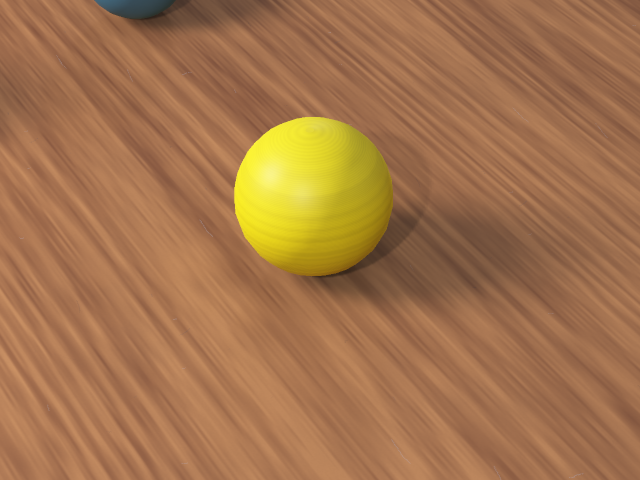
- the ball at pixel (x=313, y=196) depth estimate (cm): 73.2
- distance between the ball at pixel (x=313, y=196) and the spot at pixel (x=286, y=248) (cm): 2.6
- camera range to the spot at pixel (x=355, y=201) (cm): 73.7
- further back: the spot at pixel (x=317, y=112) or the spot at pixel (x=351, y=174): spot at pixel (x=317, y=112)
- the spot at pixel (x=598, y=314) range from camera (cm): 74.8
